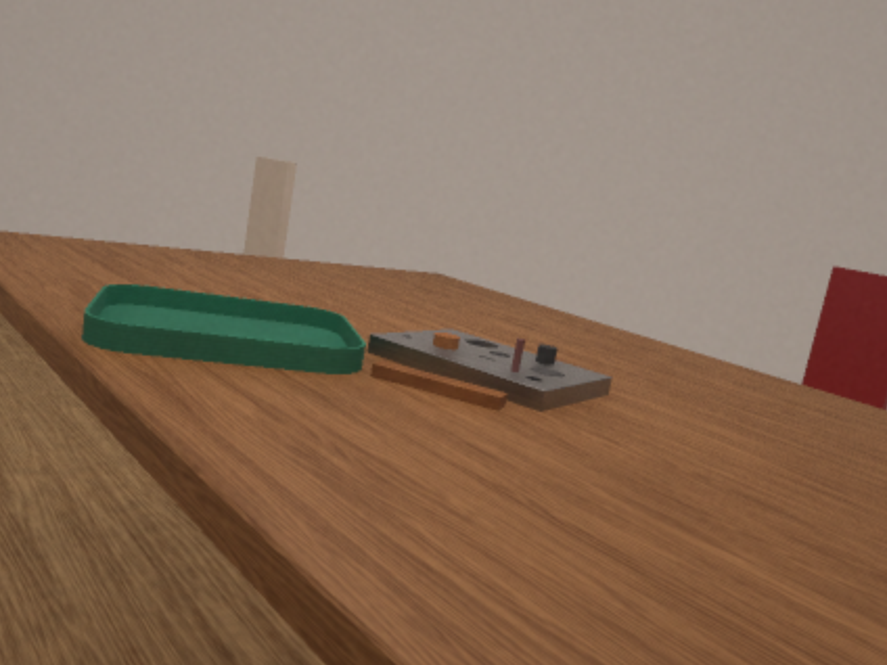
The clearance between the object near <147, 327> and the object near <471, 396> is 13 mm.
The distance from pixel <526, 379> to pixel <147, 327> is 319 mm.
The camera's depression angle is 10°.
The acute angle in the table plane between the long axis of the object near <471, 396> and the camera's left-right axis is 21°.
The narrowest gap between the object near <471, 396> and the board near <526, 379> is 20 mm.
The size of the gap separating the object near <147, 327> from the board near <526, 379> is 17 mm.
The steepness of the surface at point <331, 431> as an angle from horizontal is 0°.
